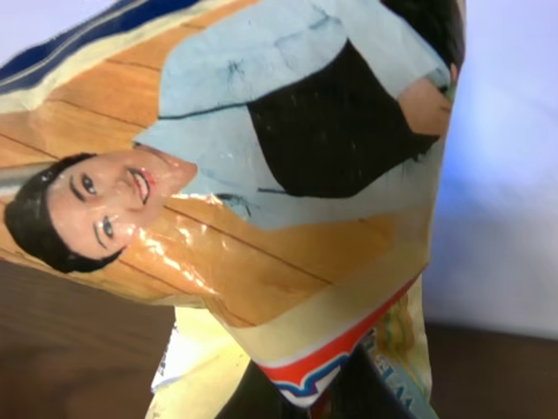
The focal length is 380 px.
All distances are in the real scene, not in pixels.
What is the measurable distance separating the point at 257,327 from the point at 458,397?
242 mm

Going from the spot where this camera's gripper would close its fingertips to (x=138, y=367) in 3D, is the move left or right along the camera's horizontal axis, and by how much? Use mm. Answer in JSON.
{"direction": "left", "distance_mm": 113}

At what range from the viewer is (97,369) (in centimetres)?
30.1

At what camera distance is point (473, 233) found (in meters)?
0.203

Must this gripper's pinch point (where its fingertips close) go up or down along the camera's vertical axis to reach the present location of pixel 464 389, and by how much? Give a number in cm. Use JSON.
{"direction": "down", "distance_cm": 8.7}

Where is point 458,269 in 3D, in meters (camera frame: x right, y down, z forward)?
(0.112, 0.037, 0.230)

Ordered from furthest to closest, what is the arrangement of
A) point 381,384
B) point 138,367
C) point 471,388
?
point 138,367 > point 471,388 > point 381,384

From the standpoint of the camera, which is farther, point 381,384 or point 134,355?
point 134,355

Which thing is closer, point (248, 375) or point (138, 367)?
point (248, 375)

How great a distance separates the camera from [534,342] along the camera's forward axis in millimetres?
260

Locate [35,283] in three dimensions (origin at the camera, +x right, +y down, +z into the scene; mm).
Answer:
(-232, 70, 369)

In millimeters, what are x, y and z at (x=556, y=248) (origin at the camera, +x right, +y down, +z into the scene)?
(147, 21, 192)

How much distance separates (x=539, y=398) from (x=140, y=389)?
0.914ft

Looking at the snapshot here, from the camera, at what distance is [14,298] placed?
0.361m

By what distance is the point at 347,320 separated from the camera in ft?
0.230

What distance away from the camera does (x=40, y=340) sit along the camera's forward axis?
1.074 feet

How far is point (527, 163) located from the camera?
0.524 feet

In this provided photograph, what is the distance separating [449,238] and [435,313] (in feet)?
0.296

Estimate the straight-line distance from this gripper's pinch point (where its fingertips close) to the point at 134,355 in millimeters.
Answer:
254

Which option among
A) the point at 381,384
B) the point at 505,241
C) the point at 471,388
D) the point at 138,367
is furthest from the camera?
the point at 138,367

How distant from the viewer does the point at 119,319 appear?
32.8 cm

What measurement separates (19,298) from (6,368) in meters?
0.068

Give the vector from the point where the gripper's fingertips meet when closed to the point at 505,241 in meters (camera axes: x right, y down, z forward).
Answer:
(0.119, -0.017, 0.104)

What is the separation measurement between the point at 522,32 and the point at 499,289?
16.3 centimetres

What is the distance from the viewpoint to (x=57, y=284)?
1.194 feet

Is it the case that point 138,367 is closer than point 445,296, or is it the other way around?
point 445,296
